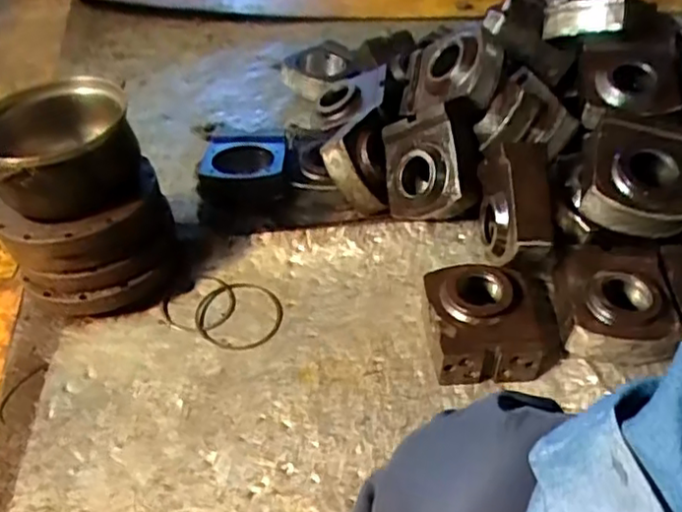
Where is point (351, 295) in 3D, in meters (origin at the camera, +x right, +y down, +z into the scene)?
(0.016, 0.059, 1.001)

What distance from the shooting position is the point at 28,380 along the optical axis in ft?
3.097

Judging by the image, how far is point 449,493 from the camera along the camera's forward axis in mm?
351

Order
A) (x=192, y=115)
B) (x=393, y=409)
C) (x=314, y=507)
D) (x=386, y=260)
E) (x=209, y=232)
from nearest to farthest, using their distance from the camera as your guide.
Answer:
(x=314, y=507) → (x=393, y=409) → (x=386, y=260) → (x=209, y=232) → (x=192, y=115)

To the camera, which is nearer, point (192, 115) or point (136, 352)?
point (136, 352)

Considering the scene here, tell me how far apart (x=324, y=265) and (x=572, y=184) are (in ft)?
1.263

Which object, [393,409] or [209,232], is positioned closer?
[393,409]

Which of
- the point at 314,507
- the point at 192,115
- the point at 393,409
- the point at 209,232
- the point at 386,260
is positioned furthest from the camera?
the point at 192,115

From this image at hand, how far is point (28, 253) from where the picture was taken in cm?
97.1

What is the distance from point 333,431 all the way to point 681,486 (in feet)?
2.128

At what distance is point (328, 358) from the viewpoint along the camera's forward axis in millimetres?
945

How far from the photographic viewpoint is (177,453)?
2.806 feet

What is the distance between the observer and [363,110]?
1.165 m

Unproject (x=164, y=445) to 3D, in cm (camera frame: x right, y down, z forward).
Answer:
(-22.6, 24.3, 86.3)

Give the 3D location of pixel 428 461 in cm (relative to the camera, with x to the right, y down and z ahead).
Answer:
(4.7, 11.1, 36.3)

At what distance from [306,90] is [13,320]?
673mm

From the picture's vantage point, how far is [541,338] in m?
0.919

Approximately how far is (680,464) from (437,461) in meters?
0.140

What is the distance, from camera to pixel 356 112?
1180 millimetres

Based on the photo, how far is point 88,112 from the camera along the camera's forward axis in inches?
41.99

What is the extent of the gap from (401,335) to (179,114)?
2.470 ft

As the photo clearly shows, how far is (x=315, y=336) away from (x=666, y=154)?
535mm

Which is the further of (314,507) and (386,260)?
(386,260)
